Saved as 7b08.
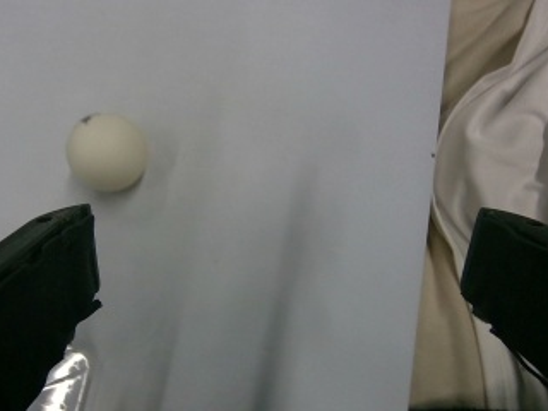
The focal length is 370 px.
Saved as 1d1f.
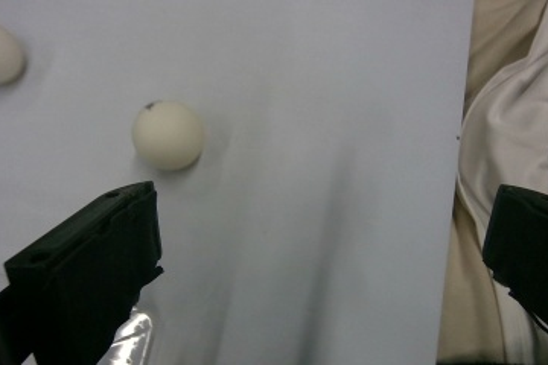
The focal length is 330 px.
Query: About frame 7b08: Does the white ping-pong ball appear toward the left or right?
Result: left
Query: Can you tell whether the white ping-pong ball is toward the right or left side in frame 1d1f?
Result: left
